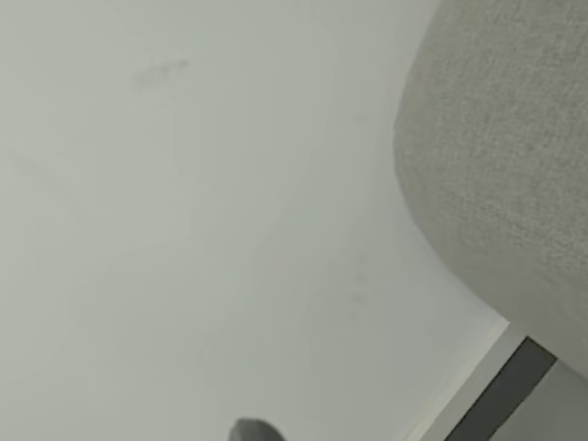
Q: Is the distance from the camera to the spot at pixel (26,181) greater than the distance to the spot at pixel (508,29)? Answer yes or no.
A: yes
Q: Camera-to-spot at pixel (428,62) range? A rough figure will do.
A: The depth is 17 in.
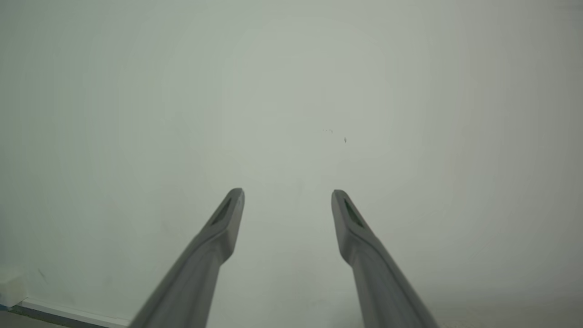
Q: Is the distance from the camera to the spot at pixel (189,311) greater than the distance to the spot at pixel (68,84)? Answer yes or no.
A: no
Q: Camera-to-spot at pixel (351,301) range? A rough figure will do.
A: The depth is 20 in.
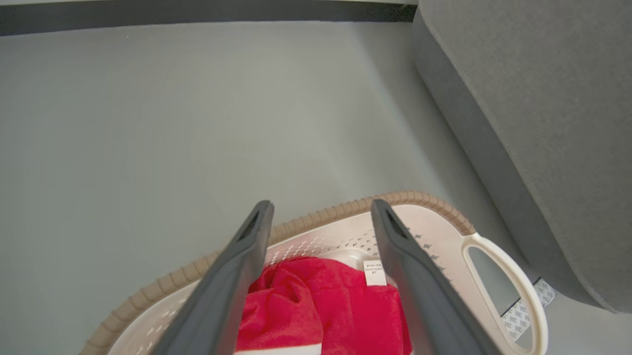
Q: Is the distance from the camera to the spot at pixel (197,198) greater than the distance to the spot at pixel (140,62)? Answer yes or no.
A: no
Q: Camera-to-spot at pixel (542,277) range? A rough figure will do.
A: The depth is 14 in.
